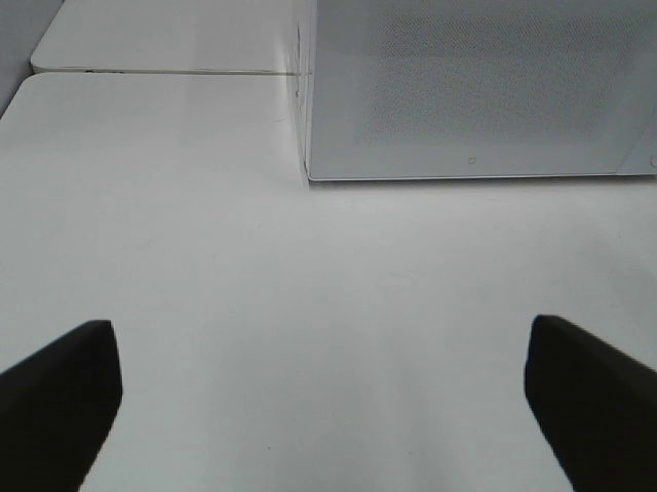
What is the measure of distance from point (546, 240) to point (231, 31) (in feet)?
1.811

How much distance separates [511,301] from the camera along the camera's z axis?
1.494 feet

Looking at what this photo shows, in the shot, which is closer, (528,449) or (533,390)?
(533,390)

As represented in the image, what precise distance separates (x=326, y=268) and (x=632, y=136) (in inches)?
13.52

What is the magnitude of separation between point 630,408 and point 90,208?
51.2 cm

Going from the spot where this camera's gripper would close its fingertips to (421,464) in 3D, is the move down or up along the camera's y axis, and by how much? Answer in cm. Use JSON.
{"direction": "down", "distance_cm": 13.6}

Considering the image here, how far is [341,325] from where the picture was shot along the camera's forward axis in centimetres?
42.9

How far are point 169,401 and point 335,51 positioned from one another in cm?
30.3

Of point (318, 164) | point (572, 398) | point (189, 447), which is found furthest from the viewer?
point (318, 164)

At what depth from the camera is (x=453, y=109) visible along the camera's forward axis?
477 mm

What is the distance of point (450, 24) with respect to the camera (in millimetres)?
416

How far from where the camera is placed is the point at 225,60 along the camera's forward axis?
2.362ft

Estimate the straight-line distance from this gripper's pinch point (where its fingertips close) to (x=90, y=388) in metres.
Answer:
0.051

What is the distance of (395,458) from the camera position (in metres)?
0.356

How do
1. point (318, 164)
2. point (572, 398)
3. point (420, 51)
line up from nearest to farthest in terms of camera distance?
point (572, 398) < point (420, 51) < point (318, 164)

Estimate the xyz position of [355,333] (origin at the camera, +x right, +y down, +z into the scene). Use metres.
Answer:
(0.024, 0.092, 0.424)

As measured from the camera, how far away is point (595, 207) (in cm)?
54.6

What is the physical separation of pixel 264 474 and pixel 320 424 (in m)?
0.051

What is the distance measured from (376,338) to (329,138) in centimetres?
19.4

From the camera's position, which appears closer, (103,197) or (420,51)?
(420,51)

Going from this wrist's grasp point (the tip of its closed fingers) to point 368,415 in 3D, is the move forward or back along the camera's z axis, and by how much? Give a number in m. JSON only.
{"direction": "forward", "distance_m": 0.256}

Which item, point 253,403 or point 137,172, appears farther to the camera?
point 137,172

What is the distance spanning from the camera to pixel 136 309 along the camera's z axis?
1.414 feet

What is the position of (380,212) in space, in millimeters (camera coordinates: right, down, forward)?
(56, -11, 525)

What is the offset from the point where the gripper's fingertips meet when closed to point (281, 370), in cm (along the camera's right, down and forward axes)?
(-3.5, 8.4, 27.8)

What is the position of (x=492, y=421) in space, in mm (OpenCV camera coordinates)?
(123, 147, 378)

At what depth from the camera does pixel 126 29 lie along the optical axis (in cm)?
76.5
